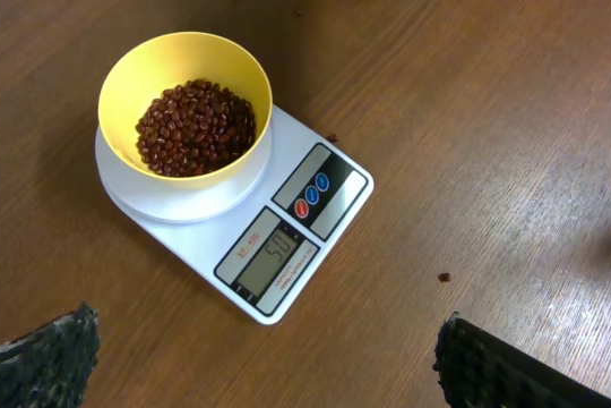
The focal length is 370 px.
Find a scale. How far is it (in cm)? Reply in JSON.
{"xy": [254, 228], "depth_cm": 29.1}
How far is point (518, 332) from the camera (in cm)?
29.1
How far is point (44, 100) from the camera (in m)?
0.351
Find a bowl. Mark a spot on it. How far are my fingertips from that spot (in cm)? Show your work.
Where the fingertips would meet: pixel (269, 335), depth ≈ 9.5 cm
Bowl: pixel (180, 57), depth ≈ 28.7 cm
Ahead = object depth - fingertip depth = 28.7 - 9.5 = 19.2 cm
Right of the fingertips ≈ -7.2 cm
Down from the fingertips ≈ -14.9 cm
Straight-line distance = √(ahead² + right² + down²) = √(19.2² + (-7.2)² + (-14.9)²) = 25.3 cm
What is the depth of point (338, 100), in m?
0.356
